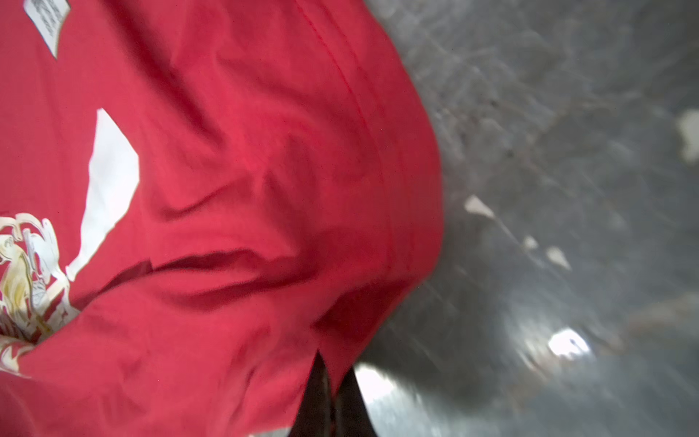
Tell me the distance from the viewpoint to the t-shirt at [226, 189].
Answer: 10 centimetres
